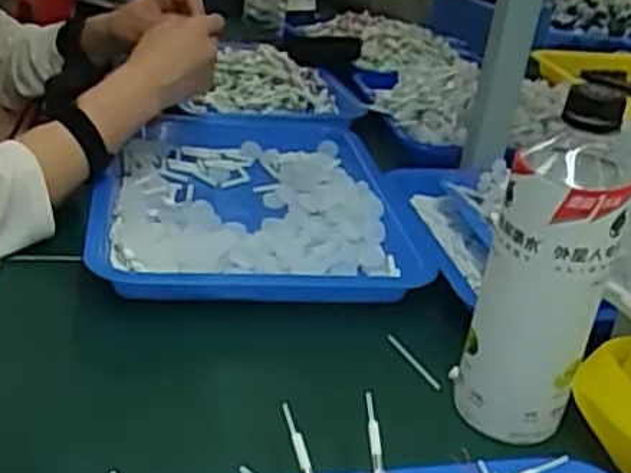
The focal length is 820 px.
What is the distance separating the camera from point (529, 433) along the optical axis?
19.90 inches

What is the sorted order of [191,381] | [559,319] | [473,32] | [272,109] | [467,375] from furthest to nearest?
[473,32] > [272,109] > [191,381] > [467,375] > [559,319]

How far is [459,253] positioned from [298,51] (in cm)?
48.2

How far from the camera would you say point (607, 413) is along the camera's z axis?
1.596 feet

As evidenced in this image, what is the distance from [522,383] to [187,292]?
0.781 ft

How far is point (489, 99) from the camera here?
849 millimetres

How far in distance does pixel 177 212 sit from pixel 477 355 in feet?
0.995

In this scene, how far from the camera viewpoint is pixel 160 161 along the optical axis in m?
0.810

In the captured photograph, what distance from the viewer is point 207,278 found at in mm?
578

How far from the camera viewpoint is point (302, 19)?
1.259 metres

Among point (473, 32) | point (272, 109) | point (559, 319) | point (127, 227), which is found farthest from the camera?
point (473, 32)

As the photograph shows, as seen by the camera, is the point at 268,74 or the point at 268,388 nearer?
the point at 268,388

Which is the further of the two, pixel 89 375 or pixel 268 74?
pixel 268 74

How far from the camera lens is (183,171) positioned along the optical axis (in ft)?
2.605

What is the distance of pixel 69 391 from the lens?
22.50 inches

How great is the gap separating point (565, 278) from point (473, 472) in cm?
11.6

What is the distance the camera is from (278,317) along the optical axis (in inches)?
23.77

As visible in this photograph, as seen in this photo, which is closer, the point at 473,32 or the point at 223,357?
the point at 223,357

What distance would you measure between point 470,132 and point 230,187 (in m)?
0.273

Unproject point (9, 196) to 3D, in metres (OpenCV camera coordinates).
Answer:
(-0.231, -0.030, 0.614)

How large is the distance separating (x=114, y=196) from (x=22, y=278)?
0.104 m

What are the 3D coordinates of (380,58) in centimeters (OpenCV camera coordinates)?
(8.8, -24.5, 112.7)

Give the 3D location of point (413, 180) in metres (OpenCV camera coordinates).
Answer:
(0.093, -0.054, 0.788)
